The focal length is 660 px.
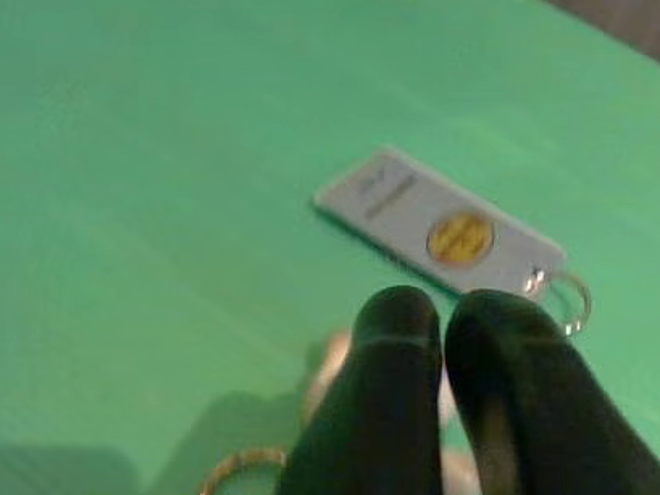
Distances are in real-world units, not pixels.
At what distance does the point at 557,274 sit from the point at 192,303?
0.12m

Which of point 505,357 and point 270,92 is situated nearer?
point 505,357

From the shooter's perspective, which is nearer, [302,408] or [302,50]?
[302,408]

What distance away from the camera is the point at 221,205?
0.22 m

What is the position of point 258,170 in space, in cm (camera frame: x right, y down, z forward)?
(-2.4, -2.6, 23.2)

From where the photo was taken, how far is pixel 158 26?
0.29 meters

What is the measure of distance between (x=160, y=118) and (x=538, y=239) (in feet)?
0.46

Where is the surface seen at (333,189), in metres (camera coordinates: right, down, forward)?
(0.001, -0.020, 0.230)

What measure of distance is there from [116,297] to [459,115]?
0.541 ft

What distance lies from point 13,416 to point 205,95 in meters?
0.14

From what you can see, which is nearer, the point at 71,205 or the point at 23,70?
the point at 71,205

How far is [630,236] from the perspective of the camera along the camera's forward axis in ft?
0.81

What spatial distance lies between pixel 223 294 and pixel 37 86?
4.42 inches

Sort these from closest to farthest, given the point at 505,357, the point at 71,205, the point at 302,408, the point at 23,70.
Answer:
1. the point at 505,357
2. the point at 302,408
3. the point at 71,205
4. the point at 23,70

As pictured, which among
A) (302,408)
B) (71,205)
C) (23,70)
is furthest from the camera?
(23,70)

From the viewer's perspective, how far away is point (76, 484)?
149 millimetres

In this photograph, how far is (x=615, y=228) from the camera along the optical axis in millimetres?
247

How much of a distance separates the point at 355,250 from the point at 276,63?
4.27 inches

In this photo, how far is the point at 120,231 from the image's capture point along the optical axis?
20.3 centimetres

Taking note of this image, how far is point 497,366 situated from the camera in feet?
0.25

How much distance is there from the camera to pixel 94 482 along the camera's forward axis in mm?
150

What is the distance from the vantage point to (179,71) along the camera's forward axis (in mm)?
265

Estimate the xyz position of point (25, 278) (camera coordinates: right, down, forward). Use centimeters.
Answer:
(-8.1, 0.8, 18.5)
